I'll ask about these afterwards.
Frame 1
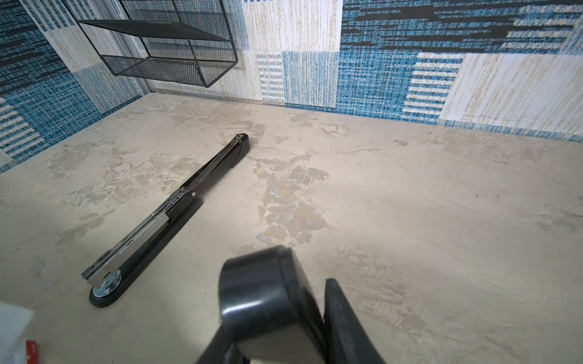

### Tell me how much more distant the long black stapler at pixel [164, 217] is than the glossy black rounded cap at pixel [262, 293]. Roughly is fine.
21 centimetres

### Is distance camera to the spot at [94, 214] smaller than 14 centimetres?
No

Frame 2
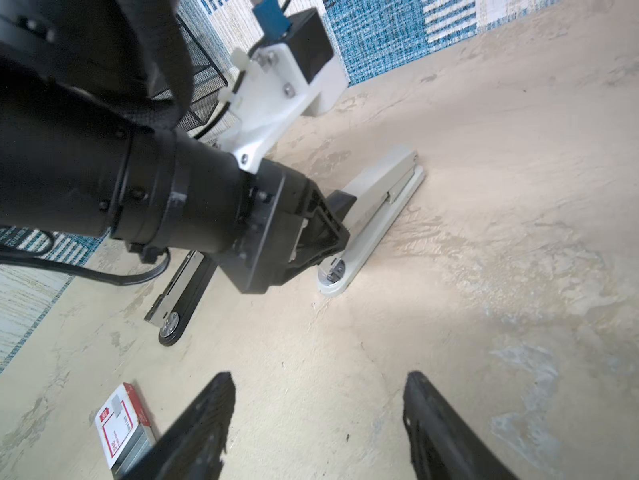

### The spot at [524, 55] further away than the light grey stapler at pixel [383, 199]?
Yes

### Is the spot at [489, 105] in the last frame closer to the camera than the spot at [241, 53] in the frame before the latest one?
Yes

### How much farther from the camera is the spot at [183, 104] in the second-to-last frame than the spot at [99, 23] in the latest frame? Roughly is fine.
49 centimetres

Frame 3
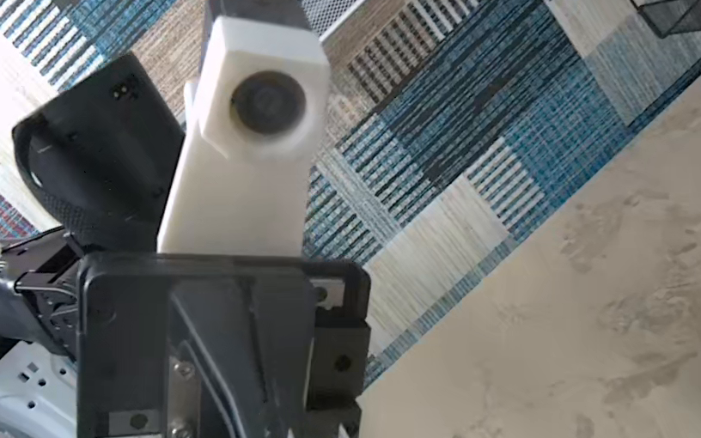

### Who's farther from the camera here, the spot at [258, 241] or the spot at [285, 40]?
The spot at [258, 241]

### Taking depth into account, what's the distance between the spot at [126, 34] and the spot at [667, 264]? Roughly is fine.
65 centimetres

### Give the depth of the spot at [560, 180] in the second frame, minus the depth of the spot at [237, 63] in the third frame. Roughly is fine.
6 centimetres

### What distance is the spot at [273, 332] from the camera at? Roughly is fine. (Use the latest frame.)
17 centimetres

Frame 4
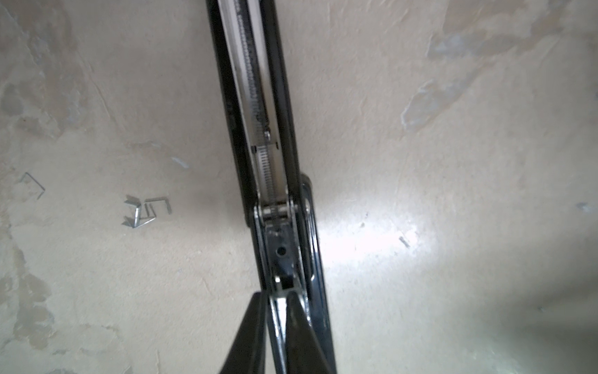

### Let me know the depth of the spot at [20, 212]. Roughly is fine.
12 centimetres

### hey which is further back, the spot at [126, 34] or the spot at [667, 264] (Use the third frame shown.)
The spot at [126, 34]

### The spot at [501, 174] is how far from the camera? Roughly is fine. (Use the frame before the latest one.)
81 centimetres

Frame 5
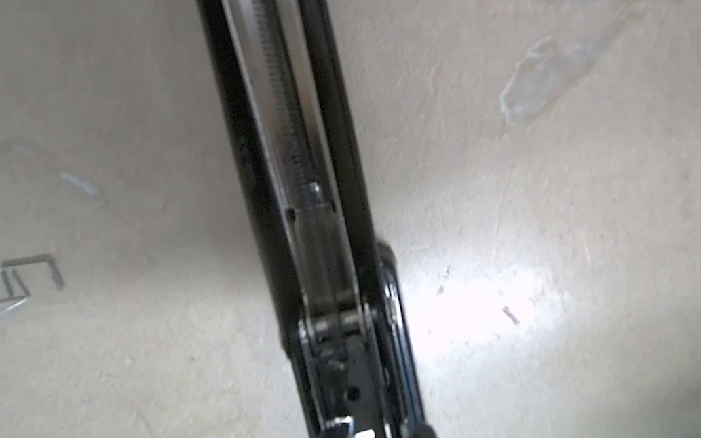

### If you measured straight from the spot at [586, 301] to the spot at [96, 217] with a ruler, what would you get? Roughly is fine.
13 centimetres

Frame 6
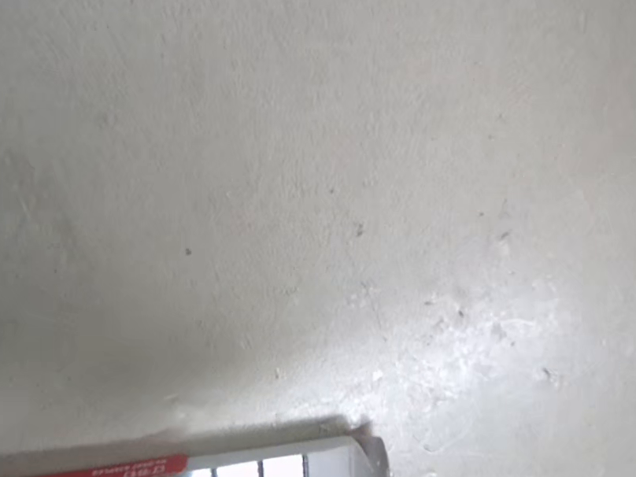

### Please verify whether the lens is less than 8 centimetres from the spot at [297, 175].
No

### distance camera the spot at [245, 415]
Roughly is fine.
14 centimetres

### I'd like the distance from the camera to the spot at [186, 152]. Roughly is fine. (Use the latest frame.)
14 centimetres

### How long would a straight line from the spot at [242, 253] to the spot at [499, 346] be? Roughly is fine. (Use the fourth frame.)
15 centimetres

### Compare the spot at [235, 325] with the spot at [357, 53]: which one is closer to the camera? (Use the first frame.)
The spot at [235, 325]

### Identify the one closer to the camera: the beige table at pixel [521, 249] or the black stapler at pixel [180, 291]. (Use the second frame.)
The beige table

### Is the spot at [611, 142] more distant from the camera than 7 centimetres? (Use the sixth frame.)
Yes

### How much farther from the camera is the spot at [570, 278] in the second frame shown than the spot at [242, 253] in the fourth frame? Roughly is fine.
5 centimetres

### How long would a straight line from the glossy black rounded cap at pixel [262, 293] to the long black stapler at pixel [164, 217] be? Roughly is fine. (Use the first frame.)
26 centimetres

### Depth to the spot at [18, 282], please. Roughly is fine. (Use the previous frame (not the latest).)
12 centimetres

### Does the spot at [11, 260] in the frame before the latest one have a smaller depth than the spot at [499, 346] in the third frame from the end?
Yes

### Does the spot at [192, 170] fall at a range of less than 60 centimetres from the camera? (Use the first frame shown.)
Yes

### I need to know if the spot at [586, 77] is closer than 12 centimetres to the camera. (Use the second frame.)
No

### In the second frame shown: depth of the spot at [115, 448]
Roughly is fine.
25 centimetres

